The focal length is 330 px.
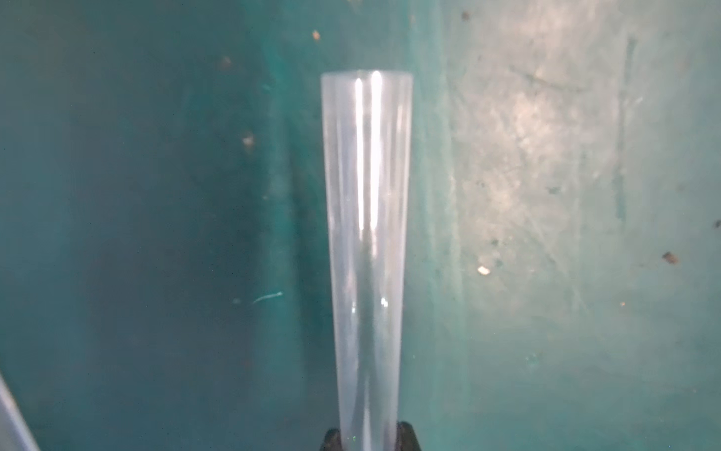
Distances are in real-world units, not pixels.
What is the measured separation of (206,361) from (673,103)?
0.470 feet

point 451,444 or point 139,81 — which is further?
point 451,444

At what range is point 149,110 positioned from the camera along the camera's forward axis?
85 millimetres

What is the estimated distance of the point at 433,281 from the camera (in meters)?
0.095

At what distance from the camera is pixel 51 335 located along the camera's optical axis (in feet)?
0.342

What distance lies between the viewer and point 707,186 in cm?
8.5

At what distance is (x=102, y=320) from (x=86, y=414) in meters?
0.037

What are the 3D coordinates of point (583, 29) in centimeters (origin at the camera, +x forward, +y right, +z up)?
(7.7, 5.1, 4.1)

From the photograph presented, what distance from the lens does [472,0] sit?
7.6 cm

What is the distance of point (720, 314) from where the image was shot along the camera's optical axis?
9.4cm

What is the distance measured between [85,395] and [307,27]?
0.128 meters

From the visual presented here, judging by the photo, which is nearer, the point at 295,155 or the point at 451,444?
the point at 295,155

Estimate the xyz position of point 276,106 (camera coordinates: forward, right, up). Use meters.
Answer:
(0.084, -0.021, 0.027)

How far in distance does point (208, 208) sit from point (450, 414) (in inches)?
3.76

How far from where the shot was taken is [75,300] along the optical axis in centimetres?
10.1

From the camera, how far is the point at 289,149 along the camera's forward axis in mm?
87

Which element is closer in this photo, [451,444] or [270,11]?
[270,11]
